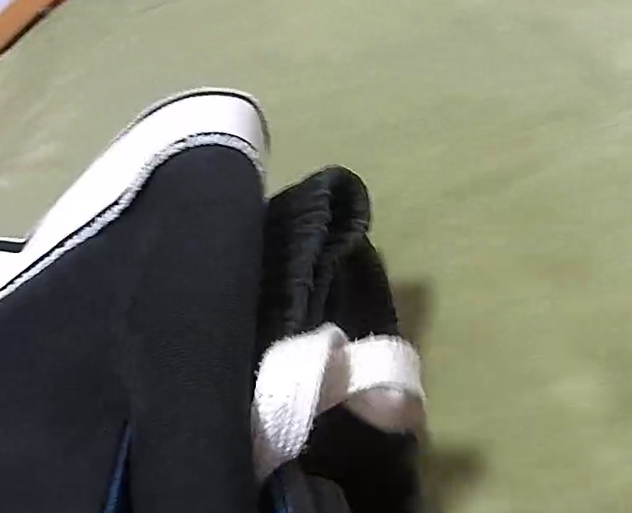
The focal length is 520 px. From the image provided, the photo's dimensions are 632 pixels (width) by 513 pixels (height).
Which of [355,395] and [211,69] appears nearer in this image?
[355,395]

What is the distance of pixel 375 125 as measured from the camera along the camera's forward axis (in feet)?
0.888

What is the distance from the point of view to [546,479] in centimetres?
14.1

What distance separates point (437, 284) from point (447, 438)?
6.1cm

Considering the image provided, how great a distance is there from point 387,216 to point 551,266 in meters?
0.078

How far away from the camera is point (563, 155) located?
205mm

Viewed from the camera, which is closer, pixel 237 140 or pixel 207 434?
pixel 207 434

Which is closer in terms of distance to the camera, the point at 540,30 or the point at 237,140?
the point at 237,140

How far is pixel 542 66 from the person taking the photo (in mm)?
239

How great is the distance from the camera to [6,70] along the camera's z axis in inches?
33.33

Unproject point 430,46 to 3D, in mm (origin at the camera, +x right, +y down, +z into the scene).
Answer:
(73, -123, 289)

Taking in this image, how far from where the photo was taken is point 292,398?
0.106 m

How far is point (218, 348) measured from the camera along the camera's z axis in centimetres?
11.0

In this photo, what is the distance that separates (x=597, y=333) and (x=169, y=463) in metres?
0.143

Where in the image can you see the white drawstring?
(321, 394)

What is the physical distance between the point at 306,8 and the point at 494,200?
264 millimetres

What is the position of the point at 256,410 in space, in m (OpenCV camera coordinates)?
(-0.012, 0.032, 0.105)

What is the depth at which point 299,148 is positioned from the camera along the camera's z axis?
0.289m
